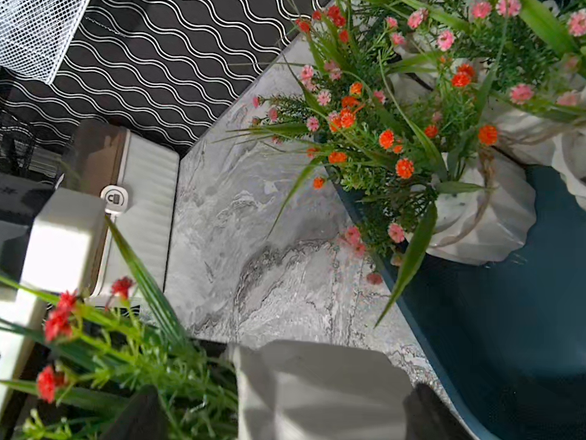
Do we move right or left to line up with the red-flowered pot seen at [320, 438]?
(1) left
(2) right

(2) right

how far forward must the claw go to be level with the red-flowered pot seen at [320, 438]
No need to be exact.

0.03m

